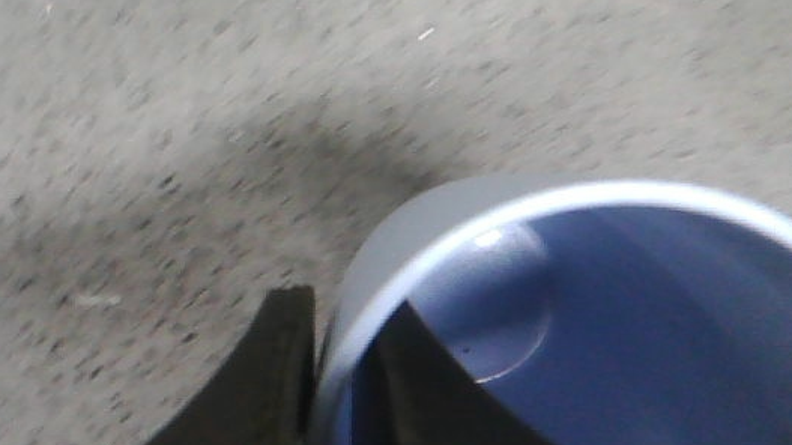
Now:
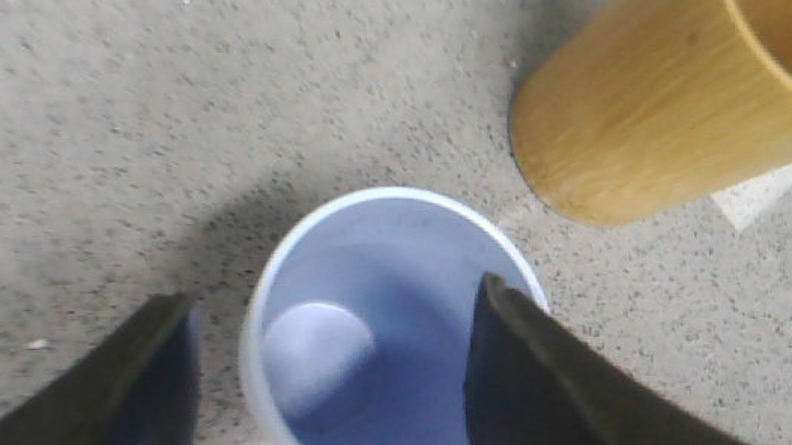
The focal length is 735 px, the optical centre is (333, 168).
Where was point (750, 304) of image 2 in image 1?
out of view
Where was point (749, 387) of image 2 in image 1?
out of view
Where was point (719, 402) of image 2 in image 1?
out of view
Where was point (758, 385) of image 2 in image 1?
out of view
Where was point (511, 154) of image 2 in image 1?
out of view
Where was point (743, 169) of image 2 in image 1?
out of view
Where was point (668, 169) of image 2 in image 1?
out of view
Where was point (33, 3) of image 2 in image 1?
out of view
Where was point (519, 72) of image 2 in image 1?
out of view
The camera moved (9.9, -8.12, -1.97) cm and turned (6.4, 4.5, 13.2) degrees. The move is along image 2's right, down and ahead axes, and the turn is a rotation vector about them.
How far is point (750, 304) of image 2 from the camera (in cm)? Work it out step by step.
In image 1: out of view, so can't triangulate
Depth by eye ≈ 33.0 cm
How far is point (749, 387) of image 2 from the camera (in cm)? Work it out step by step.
In image 1: out of view, so can't triangulate
Depth by eye ≈ 31.8 cm
